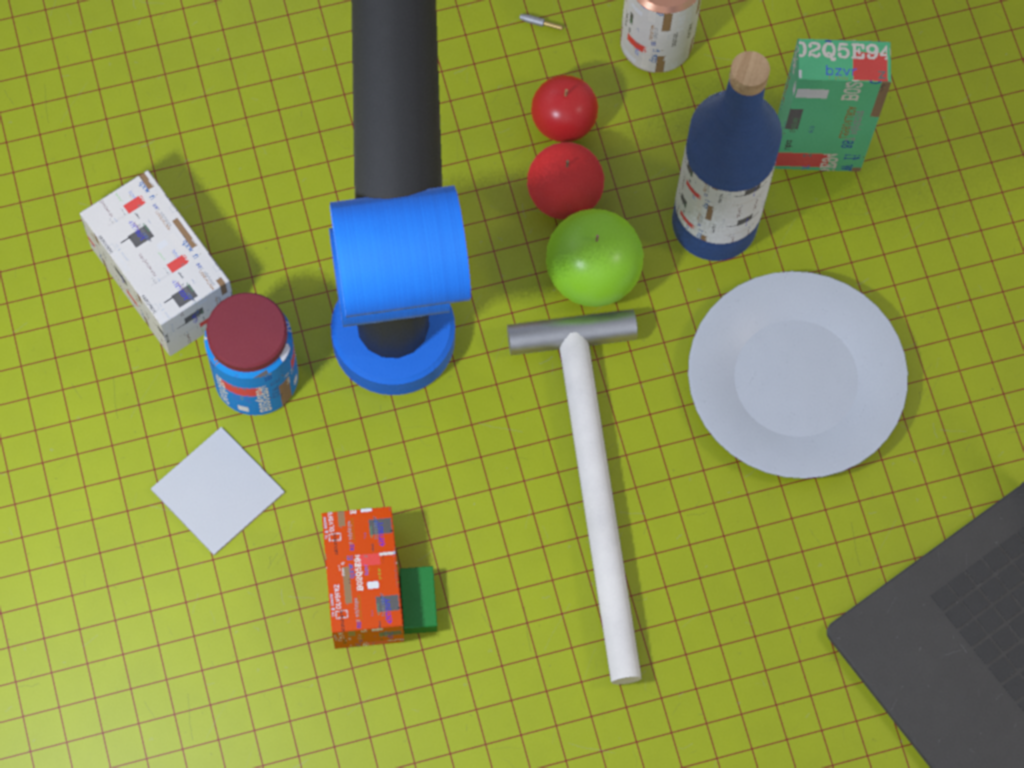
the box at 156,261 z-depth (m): 2.22
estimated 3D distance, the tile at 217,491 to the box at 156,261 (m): 0.20
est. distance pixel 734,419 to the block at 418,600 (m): 0.32
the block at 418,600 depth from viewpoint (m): 2.18
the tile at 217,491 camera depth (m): 2.23
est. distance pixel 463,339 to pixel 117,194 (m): 0.32
